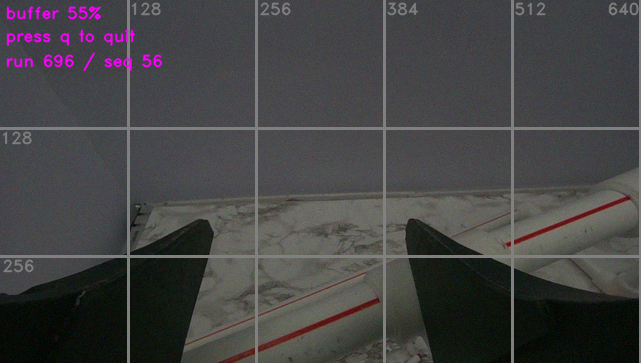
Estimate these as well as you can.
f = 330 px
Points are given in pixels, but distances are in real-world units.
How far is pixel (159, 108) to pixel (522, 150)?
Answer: about 67.5 cm
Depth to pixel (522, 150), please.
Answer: about 63.5 cm
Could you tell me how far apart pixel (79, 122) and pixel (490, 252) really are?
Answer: about 66.8 cm
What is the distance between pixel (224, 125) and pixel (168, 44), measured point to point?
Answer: about 15.3 cm
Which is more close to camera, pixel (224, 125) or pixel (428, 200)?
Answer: pixel (224, 125)
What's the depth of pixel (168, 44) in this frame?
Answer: about 47.3 cm
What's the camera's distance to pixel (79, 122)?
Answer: about 56.7 cm
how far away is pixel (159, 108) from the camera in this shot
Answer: about 55.2 cm
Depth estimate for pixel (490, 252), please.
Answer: about 15.2 cm
